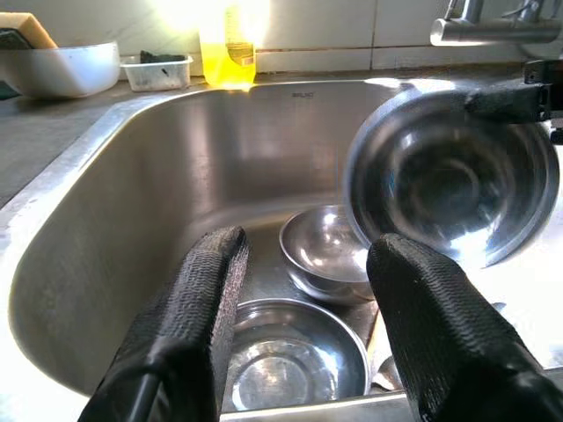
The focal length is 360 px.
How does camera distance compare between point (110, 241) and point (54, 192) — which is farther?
point (110, 241)

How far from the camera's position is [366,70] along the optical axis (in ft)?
1.825

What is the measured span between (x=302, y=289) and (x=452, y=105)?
0.247 meters

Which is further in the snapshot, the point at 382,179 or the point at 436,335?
the point at 382,179

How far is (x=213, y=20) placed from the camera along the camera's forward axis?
1.450 ft

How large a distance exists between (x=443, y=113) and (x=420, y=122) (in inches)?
0.62

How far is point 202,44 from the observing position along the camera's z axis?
1.521ft

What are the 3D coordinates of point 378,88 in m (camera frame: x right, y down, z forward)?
(0.128, -0.173, 0.507)

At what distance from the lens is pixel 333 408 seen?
0.098 meters

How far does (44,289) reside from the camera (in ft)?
0.547

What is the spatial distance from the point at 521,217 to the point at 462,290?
0.212m

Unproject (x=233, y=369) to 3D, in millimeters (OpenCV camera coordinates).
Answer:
(-49, 143, 322)

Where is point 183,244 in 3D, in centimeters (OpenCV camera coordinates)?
(-13.0, 4.3, 44.7)

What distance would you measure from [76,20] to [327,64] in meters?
0.352

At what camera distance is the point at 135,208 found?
1.089 ft

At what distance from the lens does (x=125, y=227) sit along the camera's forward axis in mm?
299

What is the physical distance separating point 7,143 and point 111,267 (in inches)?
5.90

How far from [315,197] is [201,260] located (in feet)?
1.578

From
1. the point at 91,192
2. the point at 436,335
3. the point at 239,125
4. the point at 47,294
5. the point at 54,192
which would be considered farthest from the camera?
the point at 239,125

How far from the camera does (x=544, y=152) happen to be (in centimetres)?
22.8

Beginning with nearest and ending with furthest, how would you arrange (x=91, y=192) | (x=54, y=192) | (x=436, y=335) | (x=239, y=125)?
(x=436, y=335), (x=54, y=192), (x=91, y=192), (x=239, y=125)

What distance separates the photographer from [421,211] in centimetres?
25.8

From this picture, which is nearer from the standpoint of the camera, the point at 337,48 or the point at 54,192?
the point at 54,192
